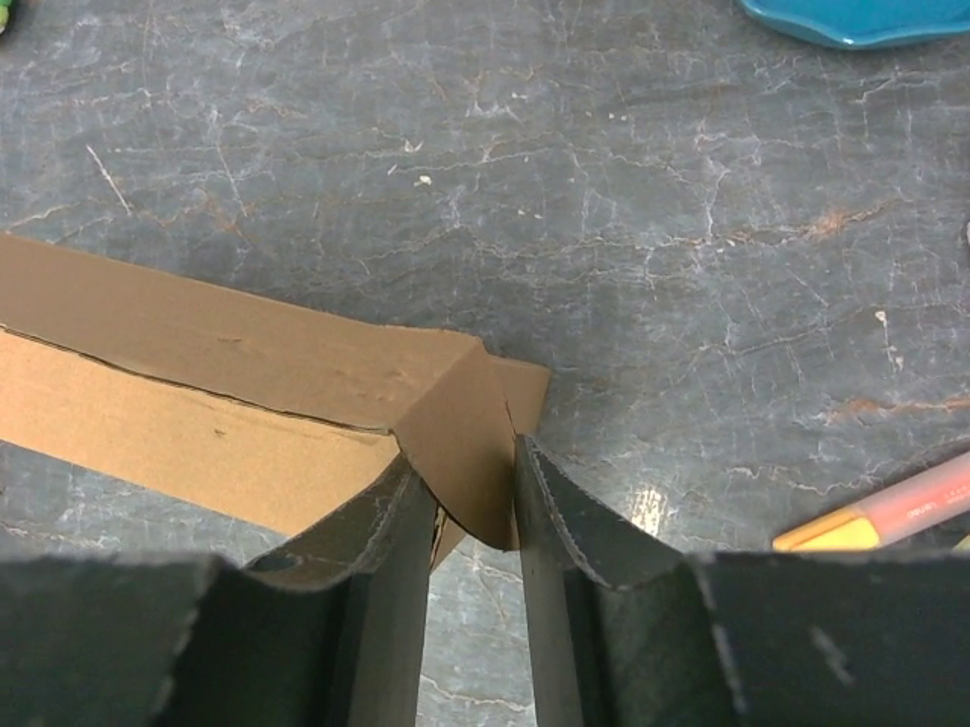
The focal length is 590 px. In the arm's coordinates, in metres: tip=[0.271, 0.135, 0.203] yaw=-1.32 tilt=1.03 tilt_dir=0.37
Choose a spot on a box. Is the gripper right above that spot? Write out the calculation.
Box: pixel (258, 409)
Going straight down, the gripper lands at: (474, 447)
Offset right in the image ≈ -0.057 m
Offset up in the image ≈ 0.011 m
Image right, in the arm's axes = (cos(yaw), sin(yaw)) = (cos(-1.32), sin(-1.32)) = (0.248, -0.969)
Image up, in the arm's axes = (-sin(yaw), cos(yaw)) = (0.969, 0.248)
Move = offset right × image right + offset up × image up = -0.057 × (0.248, -0.969) + 0.011 × (0.969, 0.248) = (-0.003, 0.058) m
Target = tip + move = (0.271, 0.135) + (-0.003, 0.058) = (0.268, 0.193) m
Length of the move = √((-0.003)² + 0.058²) = 0.058 m
Lined up (within 0.02 m)? 0.058 ≥ 0.02, so no
